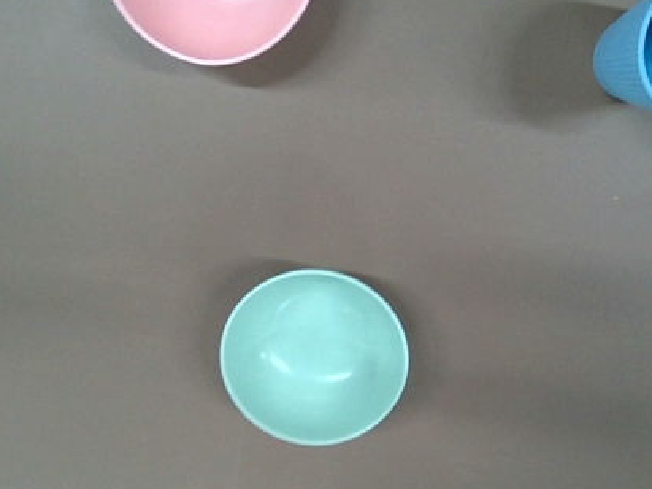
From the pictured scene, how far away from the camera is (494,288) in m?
0.463

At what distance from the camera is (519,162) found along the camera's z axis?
0.442 metres

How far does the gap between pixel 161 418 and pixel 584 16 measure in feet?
1.439

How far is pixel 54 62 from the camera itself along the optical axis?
44.8 centimetres

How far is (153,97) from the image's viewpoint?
44.9 centimetres

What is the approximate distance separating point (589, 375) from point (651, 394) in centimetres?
5.3

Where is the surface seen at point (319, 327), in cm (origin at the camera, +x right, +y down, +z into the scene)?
(-0.5, 6.5, 47.7)

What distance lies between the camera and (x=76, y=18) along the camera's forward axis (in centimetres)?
44.1

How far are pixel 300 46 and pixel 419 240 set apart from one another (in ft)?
0.526

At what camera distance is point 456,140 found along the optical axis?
0.442 m

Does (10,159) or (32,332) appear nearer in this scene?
(10,159)

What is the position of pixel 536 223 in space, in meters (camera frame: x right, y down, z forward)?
(0.154, -0.015, 0.450)

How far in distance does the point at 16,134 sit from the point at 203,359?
219 millimetres

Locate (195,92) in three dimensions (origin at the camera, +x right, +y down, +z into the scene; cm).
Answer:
(-9.2, -10.7, 44.6)

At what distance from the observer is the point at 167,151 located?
17.97 inches

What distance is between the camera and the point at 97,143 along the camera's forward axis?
45.9 centimetres

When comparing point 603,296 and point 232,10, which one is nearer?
point 232,10

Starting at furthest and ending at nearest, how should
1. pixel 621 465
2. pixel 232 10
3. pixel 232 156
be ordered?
pixel 621 465 → pixel 232 156 → pixel 232 10

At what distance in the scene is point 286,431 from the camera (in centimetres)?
45.5

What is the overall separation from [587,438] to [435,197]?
236mm

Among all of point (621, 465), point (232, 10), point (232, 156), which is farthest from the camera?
point (621, 465)

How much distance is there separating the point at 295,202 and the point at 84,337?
206 millimetres

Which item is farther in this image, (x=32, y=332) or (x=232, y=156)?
(x=32, y=332)
